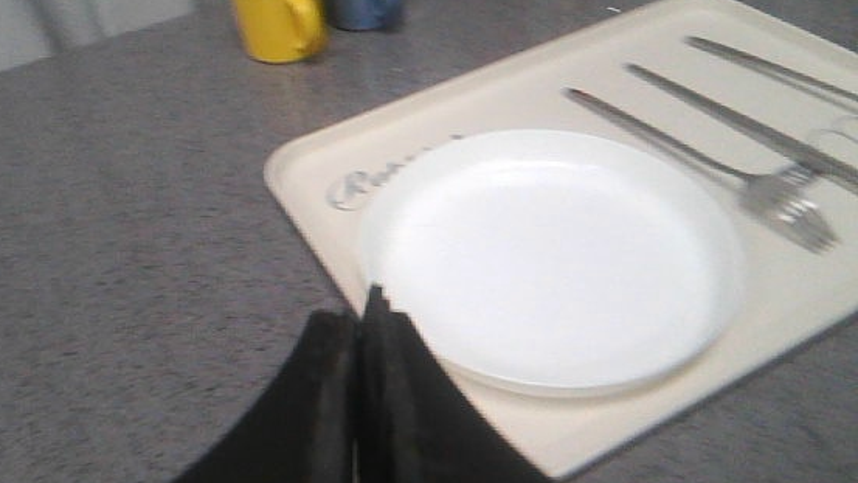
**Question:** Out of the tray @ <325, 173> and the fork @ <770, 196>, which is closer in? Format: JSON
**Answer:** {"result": "fork"}

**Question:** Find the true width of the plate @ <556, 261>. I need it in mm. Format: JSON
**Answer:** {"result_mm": 183}

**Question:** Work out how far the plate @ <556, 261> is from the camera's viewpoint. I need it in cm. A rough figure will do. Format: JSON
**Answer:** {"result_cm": 39}

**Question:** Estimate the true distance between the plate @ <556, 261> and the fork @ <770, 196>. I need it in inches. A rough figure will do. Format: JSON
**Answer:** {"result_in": 5}

